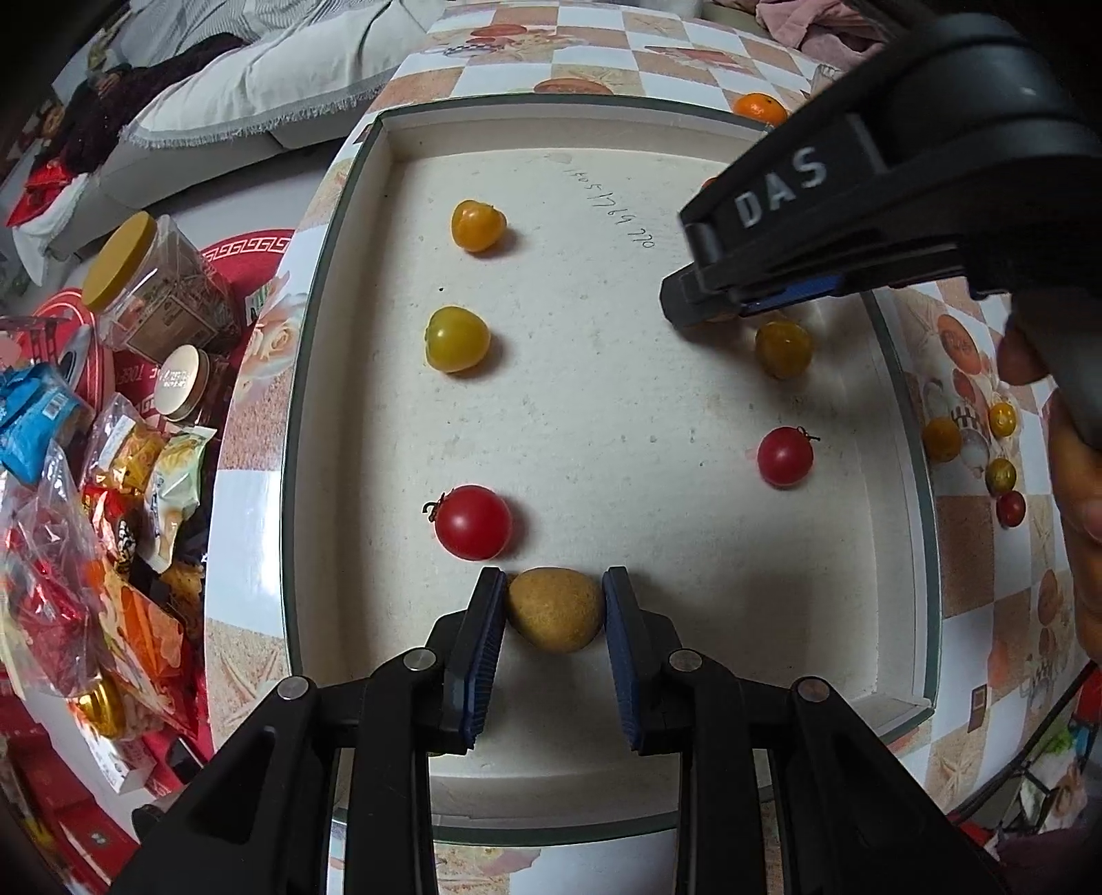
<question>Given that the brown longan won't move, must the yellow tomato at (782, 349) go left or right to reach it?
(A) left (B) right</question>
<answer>(A)</answer>
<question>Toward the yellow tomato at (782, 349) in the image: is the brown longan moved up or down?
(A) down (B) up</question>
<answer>(B)</answer>
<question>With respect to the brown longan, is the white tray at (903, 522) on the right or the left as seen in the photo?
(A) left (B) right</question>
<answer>(B)</answer>
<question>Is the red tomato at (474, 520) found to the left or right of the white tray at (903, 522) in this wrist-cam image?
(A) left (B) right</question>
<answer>(A)</answer>
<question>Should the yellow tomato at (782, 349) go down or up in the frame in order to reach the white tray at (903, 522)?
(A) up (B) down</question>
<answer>(B)</answer>
